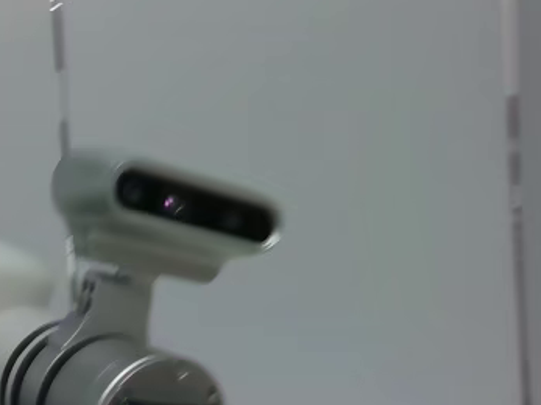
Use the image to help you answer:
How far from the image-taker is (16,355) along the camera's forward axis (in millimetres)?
352

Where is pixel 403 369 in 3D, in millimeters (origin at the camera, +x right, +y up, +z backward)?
(115, -146, -827)

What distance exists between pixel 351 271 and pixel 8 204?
11.35 inches

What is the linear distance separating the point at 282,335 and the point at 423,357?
0.429ft

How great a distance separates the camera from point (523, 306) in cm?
86.2

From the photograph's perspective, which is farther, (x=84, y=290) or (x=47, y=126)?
(x=47, y=126)

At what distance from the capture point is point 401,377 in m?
0.827

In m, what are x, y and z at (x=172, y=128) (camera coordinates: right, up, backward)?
(-0.079, 0.060, -0.756)

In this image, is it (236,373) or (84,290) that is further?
(236,373)

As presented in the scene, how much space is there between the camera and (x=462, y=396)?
0.844 m

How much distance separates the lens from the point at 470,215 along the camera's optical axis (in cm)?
83.4

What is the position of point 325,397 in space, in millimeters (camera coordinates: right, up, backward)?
(46, -167, -808)

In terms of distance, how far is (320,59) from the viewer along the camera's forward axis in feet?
2.578

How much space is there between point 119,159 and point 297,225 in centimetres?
48.0

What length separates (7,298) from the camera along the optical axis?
0.415 metres

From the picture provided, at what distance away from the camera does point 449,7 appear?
815 millimetres

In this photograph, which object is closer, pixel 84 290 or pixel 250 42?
pixel 84 290

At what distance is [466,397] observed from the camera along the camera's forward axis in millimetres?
845

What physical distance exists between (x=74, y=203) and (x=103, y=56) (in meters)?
0.431

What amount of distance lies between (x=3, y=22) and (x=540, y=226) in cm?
48.7

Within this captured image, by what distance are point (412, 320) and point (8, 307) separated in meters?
0.482
